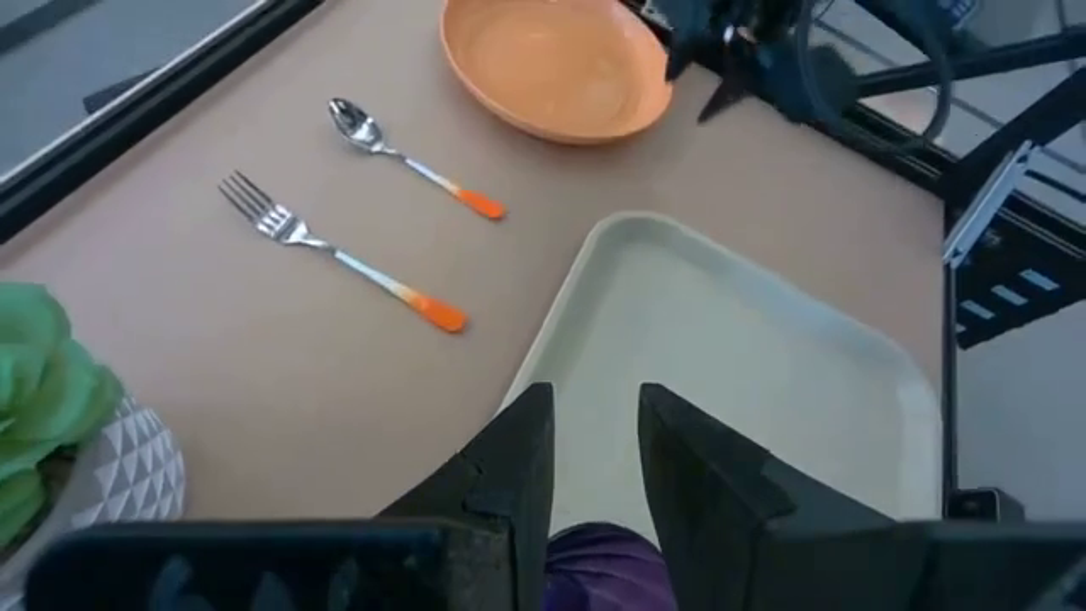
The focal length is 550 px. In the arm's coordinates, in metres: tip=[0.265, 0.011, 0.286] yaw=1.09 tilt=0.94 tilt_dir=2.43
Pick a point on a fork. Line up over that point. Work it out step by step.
Fork: at (274, 219)
Spot straight below the gripper: (427, 573)
Gap right in the image ≈ -0.151 m
Gap up in the image ≈ 0.253 m
Image right, in the arm's axes = (cos(yaw), sin(yaw)) = (cos(1.09), sin(1.09)) = (0.462, 0.887)
Image up, in the arm's axes = (-sin(yaw), cos(yaw)) = (-0.887, 0.462)
Move = gap right · image right + gap up · image up = -0.151 · (0.462, 0.887) + 0.253 · (-0.887, 0.462) = (-0.294, -0.017) m
New position = tip + move = (0.265, 0.011) + (-0.294, -0.017) = (-0.029, -0.006) m
Distance to move = √((-0.294)² + (-0.017)²) = 0.294 m
Lined up before the move (within 0.02 m)? 0.294 ≥ 0.02, so no
